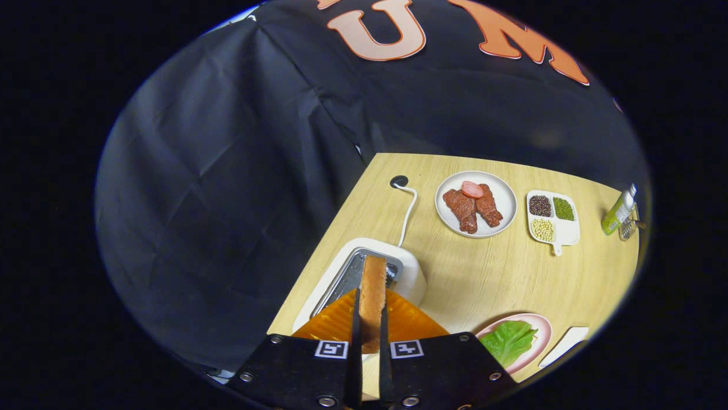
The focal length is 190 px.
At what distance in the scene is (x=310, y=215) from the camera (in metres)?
0.98

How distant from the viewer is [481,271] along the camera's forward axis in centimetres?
31.0

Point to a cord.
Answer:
(408, 212)

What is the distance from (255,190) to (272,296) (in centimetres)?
59.7

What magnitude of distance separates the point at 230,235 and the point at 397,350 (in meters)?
0.82

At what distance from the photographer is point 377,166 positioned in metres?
0.68

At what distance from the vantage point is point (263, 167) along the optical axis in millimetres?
727

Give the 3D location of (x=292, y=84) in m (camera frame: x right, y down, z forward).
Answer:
(-0.318, -0.604, 0.631)

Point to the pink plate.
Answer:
(542, 337)

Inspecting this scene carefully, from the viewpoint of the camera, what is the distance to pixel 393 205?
52.2 centimetres

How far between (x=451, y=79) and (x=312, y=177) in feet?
2.48

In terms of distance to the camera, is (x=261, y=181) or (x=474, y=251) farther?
(x=261, y=181)

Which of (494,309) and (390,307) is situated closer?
(390,307)

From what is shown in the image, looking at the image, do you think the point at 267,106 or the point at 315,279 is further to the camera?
the point at 267,106

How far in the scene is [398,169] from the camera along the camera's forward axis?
2.040 feet

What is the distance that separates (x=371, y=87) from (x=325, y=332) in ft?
2.74

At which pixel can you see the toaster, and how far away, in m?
(410, 273), 0.214 m

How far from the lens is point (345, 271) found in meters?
0.26

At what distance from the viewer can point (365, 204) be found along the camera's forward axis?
56.6 centimetres

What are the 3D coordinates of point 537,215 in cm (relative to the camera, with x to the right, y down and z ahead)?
(40.0, 2.0, 30.8)

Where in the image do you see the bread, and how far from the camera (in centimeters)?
(373, 294), 11.3 centimeters
